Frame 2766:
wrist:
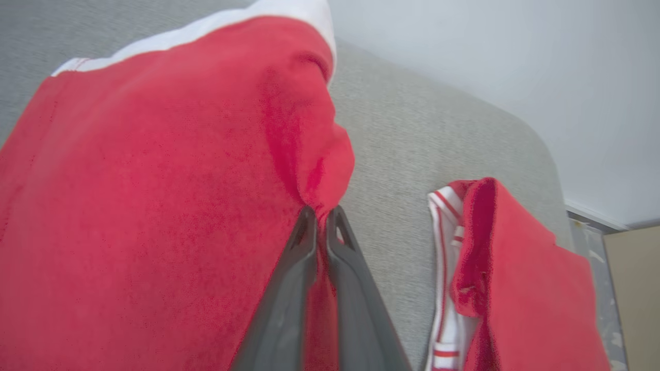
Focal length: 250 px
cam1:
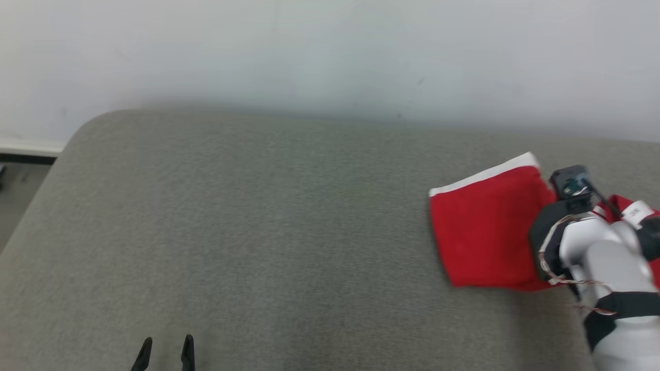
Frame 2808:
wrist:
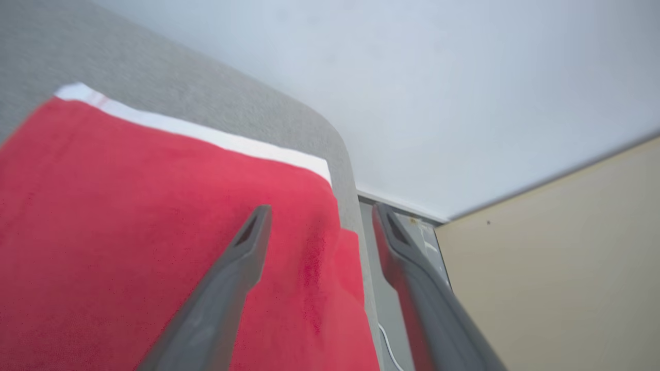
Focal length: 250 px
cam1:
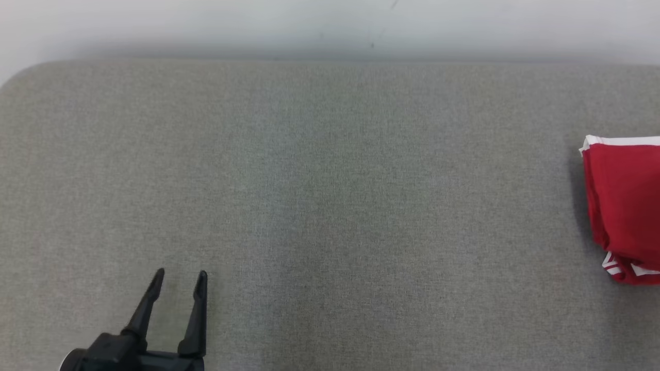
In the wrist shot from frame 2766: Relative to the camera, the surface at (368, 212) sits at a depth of 0.193 m.
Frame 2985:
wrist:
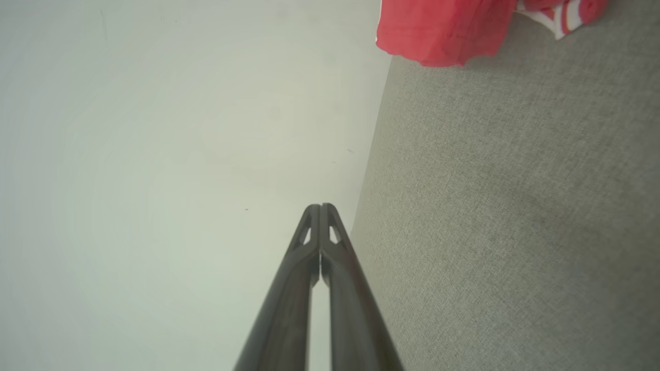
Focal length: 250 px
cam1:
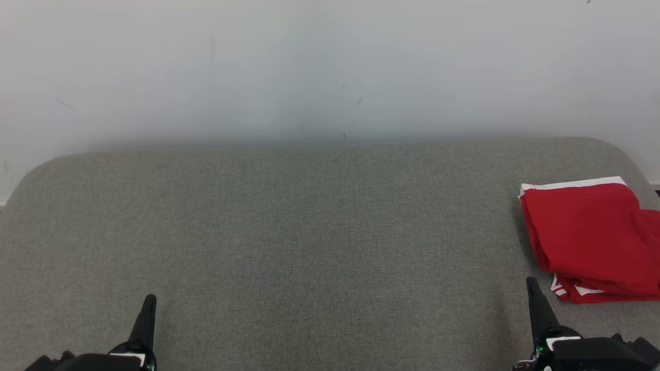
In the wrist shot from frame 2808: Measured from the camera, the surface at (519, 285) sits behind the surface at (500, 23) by 0.414 m.
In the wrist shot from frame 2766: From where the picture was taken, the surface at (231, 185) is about 0.138 m away.
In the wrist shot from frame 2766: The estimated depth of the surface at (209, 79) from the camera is 0.140 m.
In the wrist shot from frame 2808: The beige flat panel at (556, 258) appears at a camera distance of 0.748 m.
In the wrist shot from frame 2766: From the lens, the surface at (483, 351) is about 0.161 m away.
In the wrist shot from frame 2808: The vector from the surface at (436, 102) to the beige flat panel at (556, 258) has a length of 0.646 m.
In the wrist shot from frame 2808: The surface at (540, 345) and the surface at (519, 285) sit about 0.176 m from each other.
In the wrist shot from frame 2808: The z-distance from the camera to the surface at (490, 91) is 0.503 m.
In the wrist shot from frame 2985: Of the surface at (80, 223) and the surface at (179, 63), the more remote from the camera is the surface at (80, 223).
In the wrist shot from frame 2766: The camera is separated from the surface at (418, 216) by 0.209 m.
